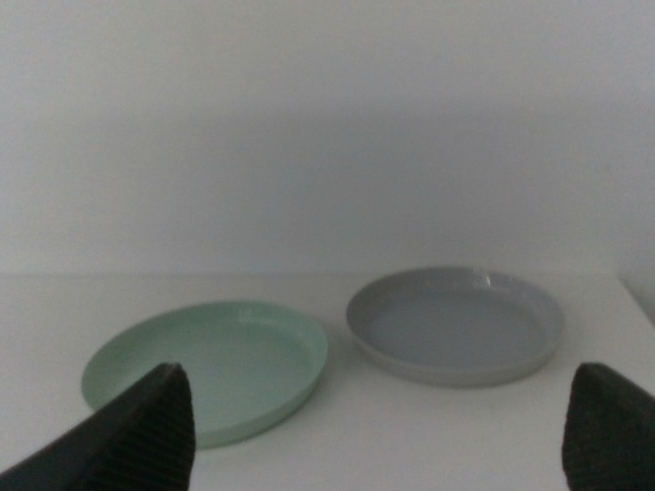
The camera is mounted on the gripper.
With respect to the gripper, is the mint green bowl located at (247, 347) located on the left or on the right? left
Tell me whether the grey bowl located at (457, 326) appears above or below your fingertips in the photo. above
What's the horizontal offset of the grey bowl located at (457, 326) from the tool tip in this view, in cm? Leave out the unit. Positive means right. 9.0
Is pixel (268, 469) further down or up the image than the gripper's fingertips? down
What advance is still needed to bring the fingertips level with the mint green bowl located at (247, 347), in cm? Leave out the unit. 35.8
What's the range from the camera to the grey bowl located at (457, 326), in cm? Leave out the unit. 55.0
